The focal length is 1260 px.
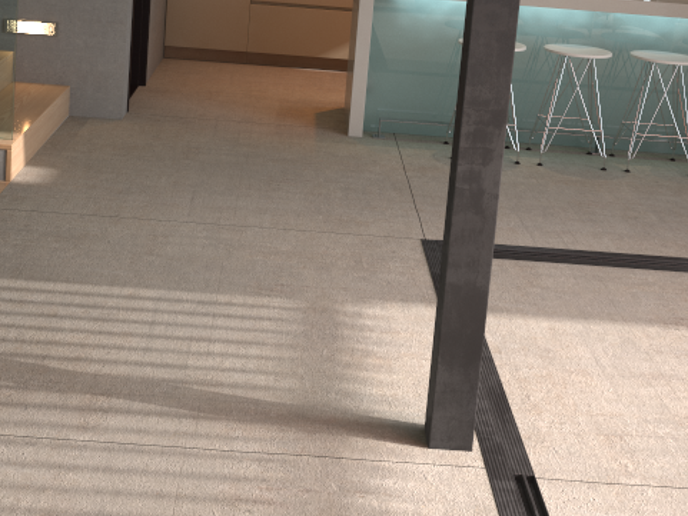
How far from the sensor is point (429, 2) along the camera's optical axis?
709 cm

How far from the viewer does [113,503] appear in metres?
3.20

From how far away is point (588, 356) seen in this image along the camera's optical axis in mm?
4411

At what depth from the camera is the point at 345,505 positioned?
3294 mm

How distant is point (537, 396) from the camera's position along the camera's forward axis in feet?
13.3

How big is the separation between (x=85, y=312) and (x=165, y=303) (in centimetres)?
29

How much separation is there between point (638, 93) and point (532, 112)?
64 centimetres

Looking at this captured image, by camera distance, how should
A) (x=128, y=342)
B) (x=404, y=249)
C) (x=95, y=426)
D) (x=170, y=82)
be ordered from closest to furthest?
1. (x=95, y=426)
2. (x=128, y=342)
3. (x=404, y=249)
4. (x=170, y=82)

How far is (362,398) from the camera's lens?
12.8ft

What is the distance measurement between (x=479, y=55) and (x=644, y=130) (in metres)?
4.34

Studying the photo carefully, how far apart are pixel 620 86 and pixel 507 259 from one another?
237 cm

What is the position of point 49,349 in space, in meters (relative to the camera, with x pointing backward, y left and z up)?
(-4.03, 0.92, -0.28)

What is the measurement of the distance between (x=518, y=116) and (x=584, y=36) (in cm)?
60

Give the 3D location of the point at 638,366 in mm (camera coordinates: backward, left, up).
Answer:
(-4363, -988, -356)

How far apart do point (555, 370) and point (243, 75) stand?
4.90 metres

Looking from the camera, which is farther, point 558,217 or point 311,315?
point 558,217

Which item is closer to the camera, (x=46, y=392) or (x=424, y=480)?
(x=424, y=480)

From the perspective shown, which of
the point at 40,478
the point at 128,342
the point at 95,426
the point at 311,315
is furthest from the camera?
the point at 311,315

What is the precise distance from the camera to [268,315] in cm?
446

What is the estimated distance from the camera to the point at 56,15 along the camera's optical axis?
689 cm

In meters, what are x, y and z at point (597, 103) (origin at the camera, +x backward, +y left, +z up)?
(-7.31, -1.47, 0.89)

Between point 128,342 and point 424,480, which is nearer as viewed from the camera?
point 424,480

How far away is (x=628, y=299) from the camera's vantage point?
5.00m
